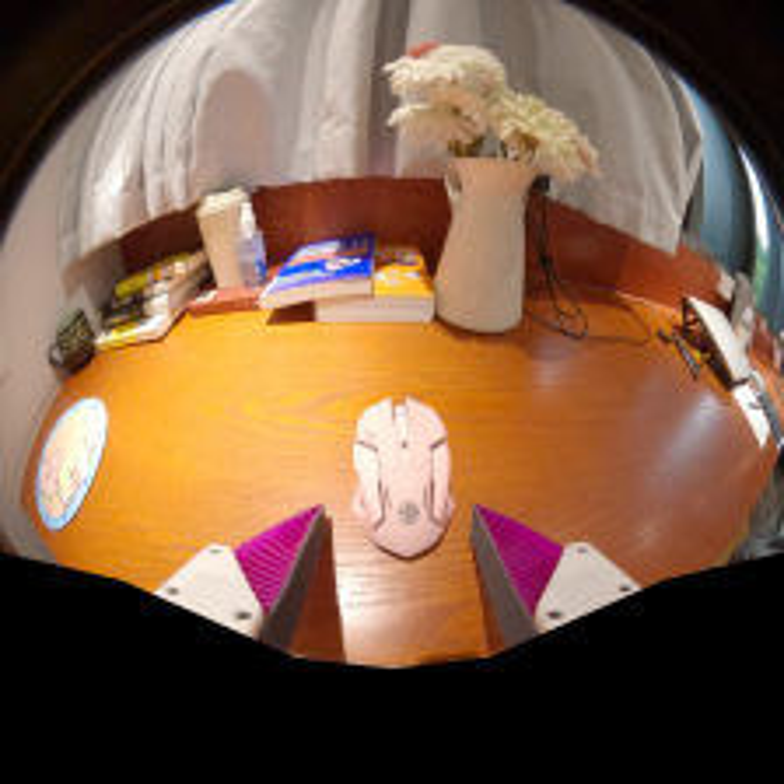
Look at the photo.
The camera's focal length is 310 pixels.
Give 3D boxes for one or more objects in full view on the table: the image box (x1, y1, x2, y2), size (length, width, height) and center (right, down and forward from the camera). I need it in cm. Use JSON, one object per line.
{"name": "pink computer mouse", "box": [354, 396, 455, 556], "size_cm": [11.6, 6.3, 4.1], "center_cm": [0.6, 5.5, 20.5]}

